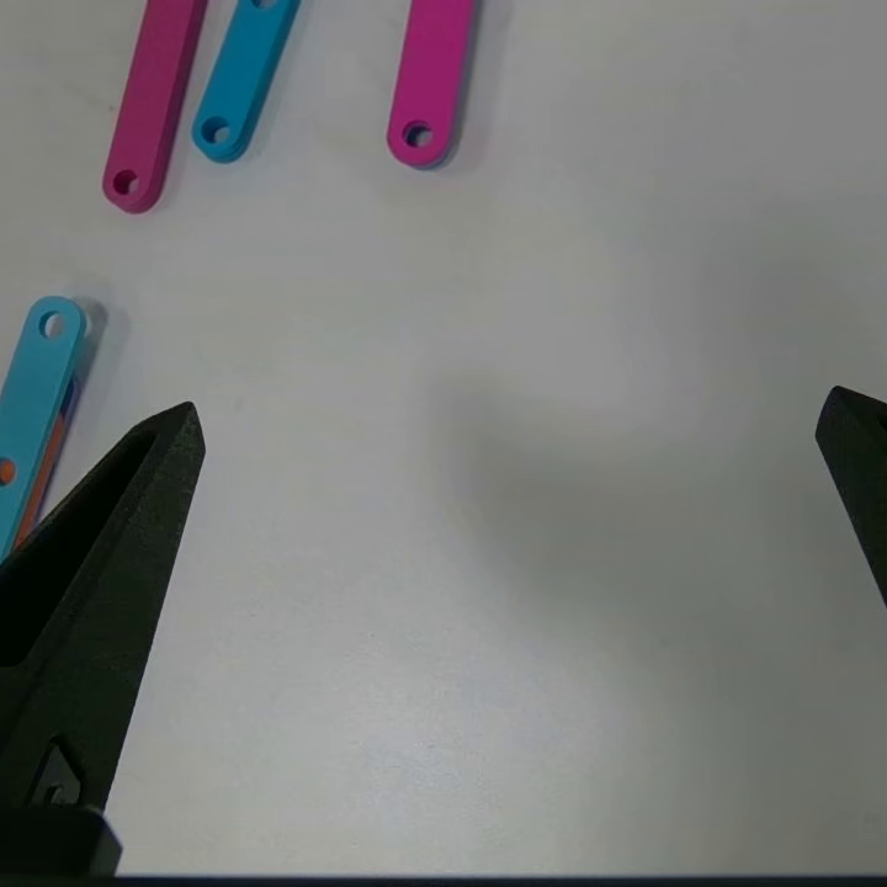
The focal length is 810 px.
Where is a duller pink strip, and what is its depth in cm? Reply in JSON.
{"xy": [435, 53], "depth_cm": 25.3}
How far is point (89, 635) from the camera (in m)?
0.084
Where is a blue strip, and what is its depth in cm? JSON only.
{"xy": [260, 57], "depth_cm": 26.7}
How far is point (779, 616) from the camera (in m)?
0.227
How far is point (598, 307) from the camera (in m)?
0.247
